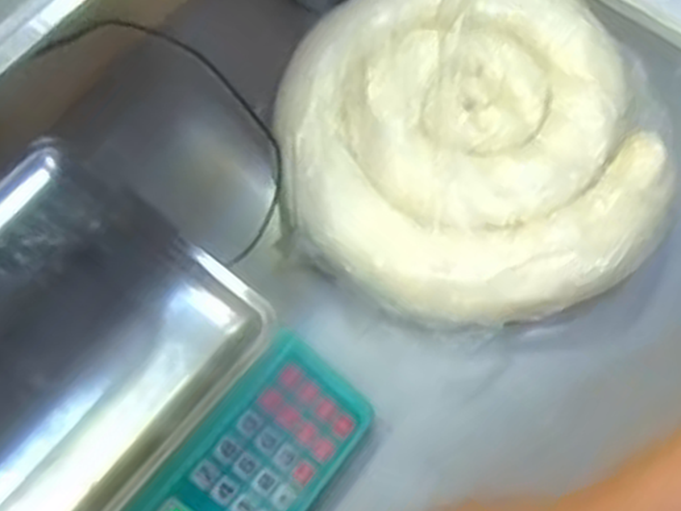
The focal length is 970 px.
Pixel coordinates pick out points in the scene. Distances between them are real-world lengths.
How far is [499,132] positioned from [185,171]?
1.011ft

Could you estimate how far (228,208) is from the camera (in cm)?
86.3

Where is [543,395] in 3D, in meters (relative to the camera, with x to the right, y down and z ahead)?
(0.147, 0.102, 0.695)

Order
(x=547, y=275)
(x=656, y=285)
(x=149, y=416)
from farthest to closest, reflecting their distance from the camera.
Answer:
(x=656, y=285) > (x=547, y=275) > (x=149, y=416)

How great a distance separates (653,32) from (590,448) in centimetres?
33.2

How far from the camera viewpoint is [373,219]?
2.174 ft

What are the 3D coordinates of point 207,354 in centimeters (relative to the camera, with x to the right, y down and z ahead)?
(-7.7, 5.8, 57.8)

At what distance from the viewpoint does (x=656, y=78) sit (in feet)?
2.493

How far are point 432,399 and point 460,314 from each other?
7.6cm

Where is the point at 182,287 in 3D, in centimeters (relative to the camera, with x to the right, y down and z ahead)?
(-9.3, 1.9, 59.2)

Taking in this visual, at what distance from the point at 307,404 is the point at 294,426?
0.050 feet

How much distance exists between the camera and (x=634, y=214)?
637 millimetres

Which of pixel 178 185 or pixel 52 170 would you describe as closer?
pixel 52 170

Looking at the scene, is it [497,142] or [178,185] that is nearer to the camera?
[497,142]

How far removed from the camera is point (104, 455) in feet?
1.882

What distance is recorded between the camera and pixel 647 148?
2.100 ft

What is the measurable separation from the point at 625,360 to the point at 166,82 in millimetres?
440

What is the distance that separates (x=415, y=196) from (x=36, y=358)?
260mm

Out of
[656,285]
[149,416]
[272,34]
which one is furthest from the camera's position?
[272,34]

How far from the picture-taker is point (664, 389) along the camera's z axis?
689 mm

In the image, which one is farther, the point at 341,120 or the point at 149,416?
the point at 341,120

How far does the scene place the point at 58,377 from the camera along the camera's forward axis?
600 millimetres

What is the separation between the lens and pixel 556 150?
0.651 meters
